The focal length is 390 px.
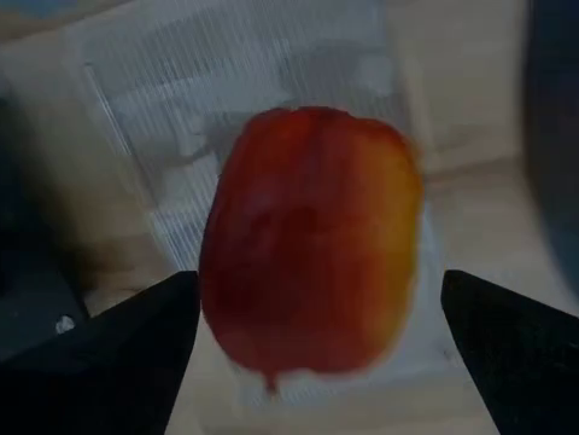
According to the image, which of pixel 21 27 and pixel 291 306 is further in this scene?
pixel 21 27

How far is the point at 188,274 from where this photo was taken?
0.328 feet

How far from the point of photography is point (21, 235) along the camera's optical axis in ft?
0.536

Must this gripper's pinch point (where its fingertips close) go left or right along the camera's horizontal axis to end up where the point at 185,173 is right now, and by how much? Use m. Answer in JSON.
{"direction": "left", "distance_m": 0.056}

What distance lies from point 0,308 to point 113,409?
0.143 metres

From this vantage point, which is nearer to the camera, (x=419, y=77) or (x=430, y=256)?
(x=419, y=77)

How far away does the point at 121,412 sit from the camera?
0.217 feet

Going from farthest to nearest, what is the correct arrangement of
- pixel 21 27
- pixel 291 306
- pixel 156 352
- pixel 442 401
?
1. pixel 442 401
2. pixel 21 27
3. pixel 291 306
4. pixel 156 352

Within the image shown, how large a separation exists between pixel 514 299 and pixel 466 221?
95mm

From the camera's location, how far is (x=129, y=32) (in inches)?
5.96

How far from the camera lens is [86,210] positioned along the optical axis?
179mm

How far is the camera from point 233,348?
10.6 centimetres

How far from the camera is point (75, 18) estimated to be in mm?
150

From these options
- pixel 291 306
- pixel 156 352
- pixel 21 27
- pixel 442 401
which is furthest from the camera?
pixel 442 401

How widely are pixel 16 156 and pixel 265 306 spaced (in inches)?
5.60

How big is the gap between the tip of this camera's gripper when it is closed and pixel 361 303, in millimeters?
12

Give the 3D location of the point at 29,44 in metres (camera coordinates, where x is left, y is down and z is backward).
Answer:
(0.103, -0.068, -0.154)

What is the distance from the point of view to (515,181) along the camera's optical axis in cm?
16.5

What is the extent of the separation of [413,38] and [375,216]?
8.6 cm

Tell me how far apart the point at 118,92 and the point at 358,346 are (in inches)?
5.32

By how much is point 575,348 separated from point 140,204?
16.4cm

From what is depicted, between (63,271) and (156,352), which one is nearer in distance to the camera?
(156,352)

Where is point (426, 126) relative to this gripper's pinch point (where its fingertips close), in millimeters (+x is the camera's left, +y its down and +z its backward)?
(-45, -57, -51)

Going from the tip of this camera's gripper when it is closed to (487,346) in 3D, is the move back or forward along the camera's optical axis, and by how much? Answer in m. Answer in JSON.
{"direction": "back", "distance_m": 0.023}

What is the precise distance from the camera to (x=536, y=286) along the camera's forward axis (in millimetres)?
182

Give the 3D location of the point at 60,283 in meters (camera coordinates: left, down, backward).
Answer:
(0.101, 0.029, -0.171)

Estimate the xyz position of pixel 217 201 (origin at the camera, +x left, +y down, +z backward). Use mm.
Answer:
(21, -5, -112)
